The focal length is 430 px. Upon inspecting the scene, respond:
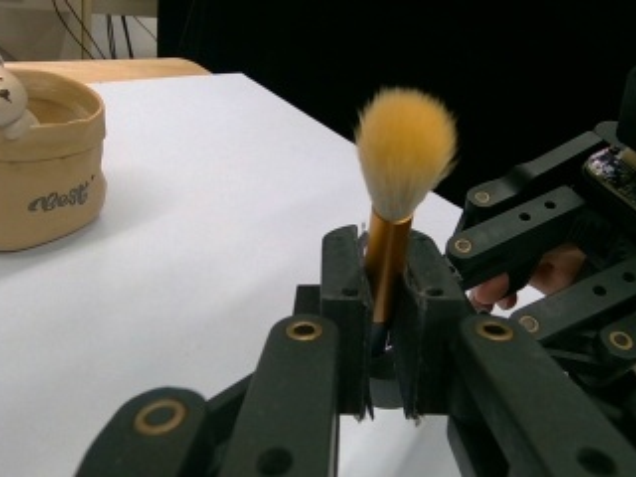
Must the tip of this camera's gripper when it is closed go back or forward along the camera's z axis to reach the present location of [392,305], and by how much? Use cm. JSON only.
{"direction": "back", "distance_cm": 2.1}

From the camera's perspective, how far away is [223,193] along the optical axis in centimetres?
35.3

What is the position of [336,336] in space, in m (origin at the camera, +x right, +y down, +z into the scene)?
(0.003, 0.017, 0.073)

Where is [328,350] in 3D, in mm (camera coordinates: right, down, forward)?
(2, 18, 69)

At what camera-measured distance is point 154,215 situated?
30.7cm

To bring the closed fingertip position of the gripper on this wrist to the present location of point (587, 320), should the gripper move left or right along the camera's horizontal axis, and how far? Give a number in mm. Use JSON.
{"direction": "right", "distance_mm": 60}

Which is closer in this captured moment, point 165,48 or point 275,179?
point 275,179

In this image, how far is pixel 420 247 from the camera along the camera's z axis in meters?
0.099

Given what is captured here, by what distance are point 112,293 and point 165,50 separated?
1.369 meters

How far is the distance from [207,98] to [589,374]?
466 mm

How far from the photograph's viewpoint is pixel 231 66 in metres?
1.248

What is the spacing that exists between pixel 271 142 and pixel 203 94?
0.112 metres

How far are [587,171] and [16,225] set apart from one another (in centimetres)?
26.7

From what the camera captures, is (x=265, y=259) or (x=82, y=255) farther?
(x=265, y=259)

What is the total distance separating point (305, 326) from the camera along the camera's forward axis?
7.6 centimetres

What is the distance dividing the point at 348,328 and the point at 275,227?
263 millimetres

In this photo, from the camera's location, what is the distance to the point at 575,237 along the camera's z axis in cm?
14.7

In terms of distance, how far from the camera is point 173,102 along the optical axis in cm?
45.6

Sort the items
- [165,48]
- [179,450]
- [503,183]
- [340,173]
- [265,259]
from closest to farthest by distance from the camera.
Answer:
[179,450] < [503,183] < [265,259] < [340,173] < [165,48]

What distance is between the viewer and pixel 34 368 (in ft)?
0.657

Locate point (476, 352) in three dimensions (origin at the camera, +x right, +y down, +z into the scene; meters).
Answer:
(0.025, 0.018, 0.066)

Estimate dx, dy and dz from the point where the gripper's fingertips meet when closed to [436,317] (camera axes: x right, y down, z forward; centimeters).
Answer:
(0.9, 0.7, -3.5)

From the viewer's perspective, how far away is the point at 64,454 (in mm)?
177

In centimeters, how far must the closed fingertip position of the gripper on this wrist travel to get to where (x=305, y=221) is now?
24.7

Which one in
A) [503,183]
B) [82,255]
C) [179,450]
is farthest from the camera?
[82,255]

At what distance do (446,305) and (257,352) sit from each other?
183mm

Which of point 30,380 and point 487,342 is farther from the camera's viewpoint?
point 30,380
